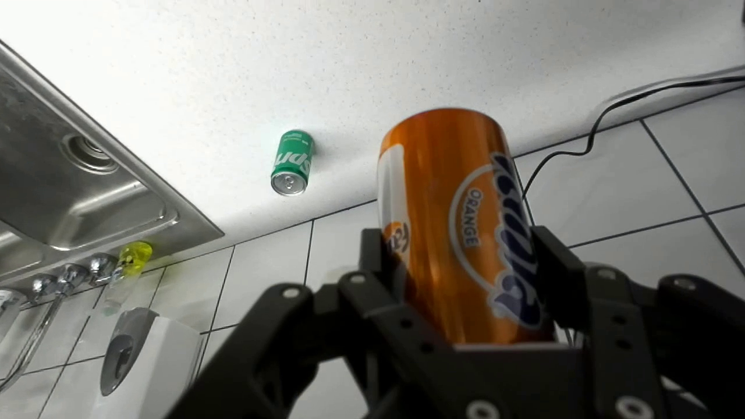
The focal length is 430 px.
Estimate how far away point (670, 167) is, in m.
0.587
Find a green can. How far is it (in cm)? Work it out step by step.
Position in the image: (291, 172)
Edge pixels: (275, 160), (310, 166)
Size in the image = sqrt((310 - 275)**2 + (166 - 160)**2) = 36 px
True size ~ 5.3 cm
Distance = focal length * true size / size in the image = 430 * 5.3 / 36 = 63.3 cm
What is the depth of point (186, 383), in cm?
72.3
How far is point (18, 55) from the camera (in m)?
0.621
